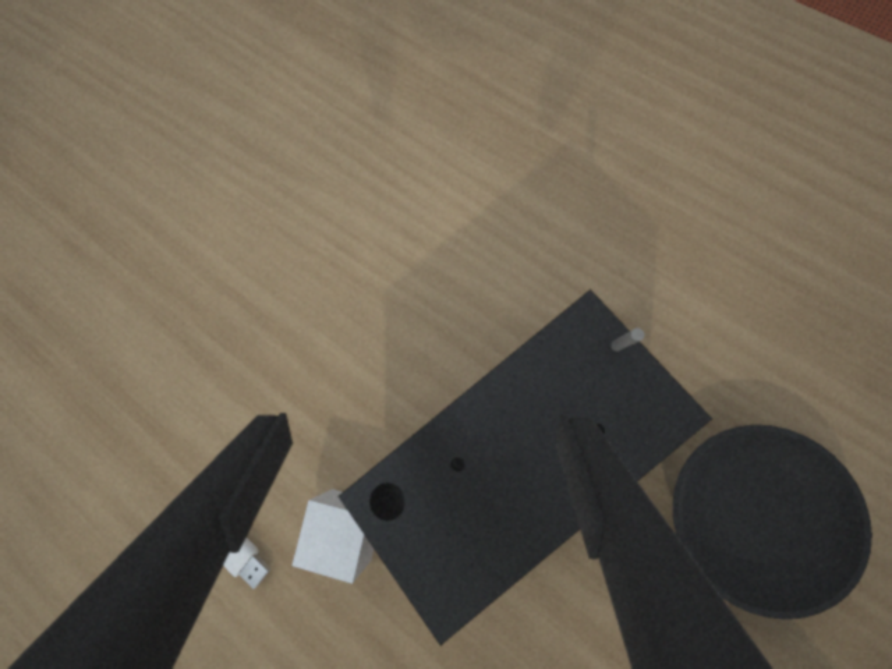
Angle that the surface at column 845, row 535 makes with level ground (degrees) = 49
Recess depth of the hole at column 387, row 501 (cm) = 1.6
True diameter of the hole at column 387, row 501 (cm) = 1.4
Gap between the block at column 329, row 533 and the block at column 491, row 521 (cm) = 1.1
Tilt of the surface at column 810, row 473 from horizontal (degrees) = 40
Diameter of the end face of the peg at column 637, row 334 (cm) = 0.4
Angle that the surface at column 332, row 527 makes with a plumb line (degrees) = 90
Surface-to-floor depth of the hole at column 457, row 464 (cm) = 0.8
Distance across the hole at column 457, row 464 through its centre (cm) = 0.6
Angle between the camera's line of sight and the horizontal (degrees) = 78
